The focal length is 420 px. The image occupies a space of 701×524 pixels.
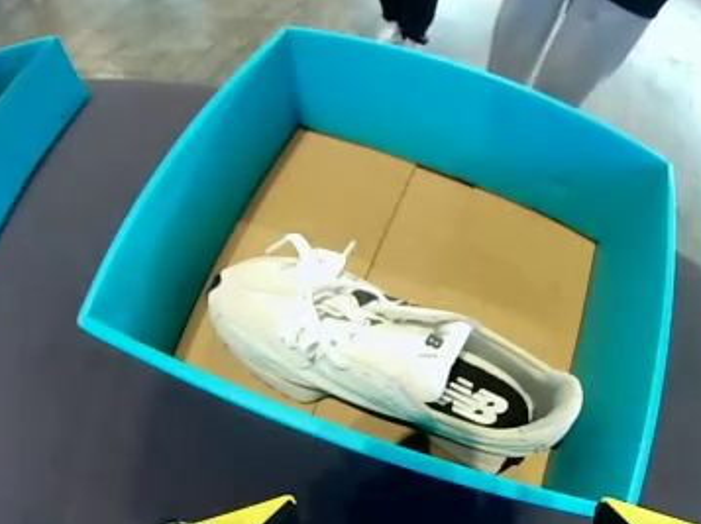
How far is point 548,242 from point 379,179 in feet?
0.61

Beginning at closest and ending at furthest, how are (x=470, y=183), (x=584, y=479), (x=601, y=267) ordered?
(x=584, y=479), (x=601, y=267), (x=470, y=183)

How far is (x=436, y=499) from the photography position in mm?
296

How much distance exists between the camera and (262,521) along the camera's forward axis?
0.275 ft

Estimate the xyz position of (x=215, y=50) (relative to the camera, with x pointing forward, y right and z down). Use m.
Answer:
(1.789, -0.716, -1.065)

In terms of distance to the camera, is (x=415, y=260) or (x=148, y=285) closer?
(x=148, y=285)

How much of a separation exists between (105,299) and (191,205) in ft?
0.35

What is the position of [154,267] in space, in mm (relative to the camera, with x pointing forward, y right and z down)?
(298, -154, -3)

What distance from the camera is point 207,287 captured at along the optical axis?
38.3cm

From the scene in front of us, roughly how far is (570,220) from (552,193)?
0.136ft

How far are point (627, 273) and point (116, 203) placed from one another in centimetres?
54.4

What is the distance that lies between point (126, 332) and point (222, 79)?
66.95 inches

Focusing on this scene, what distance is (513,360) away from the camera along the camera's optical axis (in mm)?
269

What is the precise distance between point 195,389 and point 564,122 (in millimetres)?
395

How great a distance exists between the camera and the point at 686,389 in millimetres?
322

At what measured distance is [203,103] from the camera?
505 millimetres

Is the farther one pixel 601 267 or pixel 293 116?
pixel 293 116

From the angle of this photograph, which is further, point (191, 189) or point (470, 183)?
point (470, 183)

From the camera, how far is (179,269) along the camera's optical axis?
0.34 m

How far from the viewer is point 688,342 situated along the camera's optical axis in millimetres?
345

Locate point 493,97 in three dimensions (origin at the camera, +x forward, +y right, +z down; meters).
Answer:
(0.322, 0.112, -0.147)

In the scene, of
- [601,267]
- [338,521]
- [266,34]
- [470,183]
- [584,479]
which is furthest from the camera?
[266,34]

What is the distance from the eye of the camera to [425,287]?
375 mm
